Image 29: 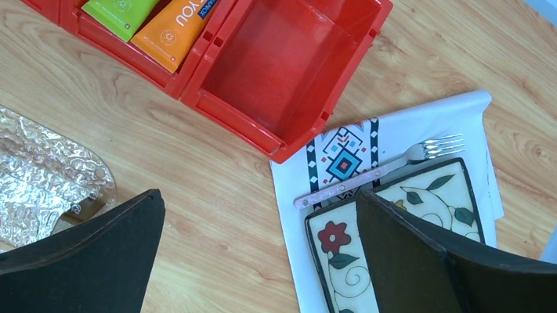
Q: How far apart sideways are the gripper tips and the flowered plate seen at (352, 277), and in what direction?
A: Best guess: 11.2 centimeters right.
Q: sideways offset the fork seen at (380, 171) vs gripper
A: Just about 14.5 centimeters right.
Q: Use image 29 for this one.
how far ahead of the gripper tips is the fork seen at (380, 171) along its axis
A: It's 15.8 centimeters.
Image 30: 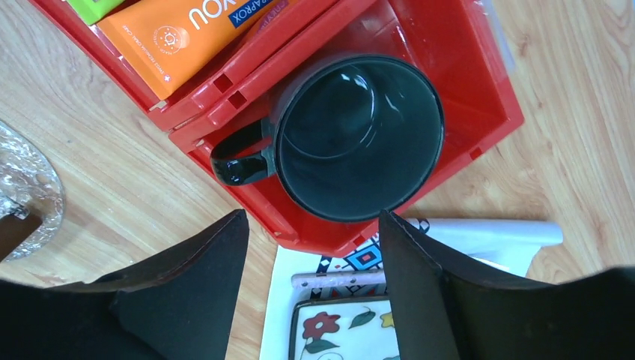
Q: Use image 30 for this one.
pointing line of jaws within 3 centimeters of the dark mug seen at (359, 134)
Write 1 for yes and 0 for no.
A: 0
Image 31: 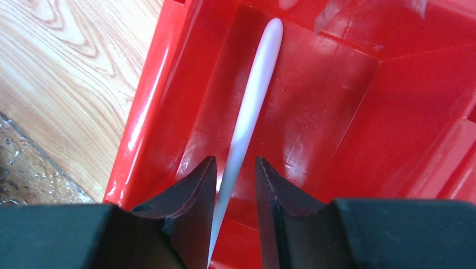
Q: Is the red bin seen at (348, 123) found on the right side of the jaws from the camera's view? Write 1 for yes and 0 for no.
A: 1
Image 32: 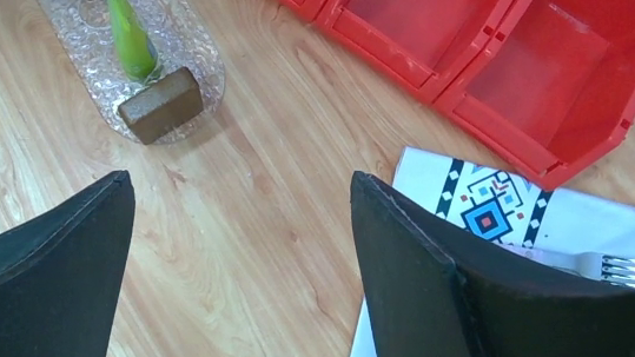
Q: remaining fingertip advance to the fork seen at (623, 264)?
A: Approximately 9.7 centimeters.
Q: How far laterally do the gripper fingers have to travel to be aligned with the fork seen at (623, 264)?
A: 32.2 centimeters right to line up with the fork seen at (623, 264).
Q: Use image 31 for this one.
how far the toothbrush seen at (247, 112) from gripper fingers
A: Approximately 3.6 centimeters.
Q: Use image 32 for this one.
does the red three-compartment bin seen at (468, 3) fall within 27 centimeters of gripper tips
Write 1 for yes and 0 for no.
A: 0
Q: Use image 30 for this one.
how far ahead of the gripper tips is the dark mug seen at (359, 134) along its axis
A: Around 9.8 centimeters to go.
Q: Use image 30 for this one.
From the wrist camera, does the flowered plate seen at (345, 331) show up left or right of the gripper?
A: Right for the flowered plate seen at (345, 331).
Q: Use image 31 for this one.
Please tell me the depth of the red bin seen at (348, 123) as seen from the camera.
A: 16.1 centimeters or so.
